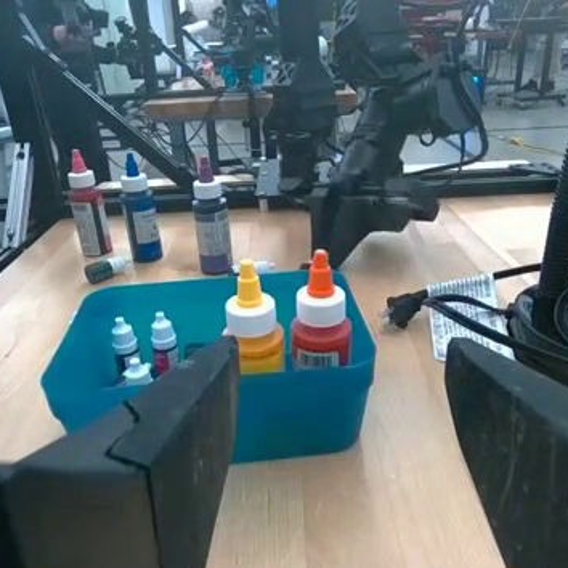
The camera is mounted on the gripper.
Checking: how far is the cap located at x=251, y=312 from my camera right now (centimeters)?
26.9 cm.
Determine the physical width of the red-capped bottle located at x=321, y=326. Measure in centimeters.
2.5 cm.
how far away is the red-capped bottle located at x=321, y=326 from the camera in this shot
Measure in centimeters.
27.6 cm.
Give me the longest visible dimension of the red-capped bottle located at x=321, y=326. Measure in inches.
2.5 in.
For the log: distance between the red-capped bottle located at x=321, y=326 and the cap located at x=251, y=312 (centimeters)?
3.8 cm.
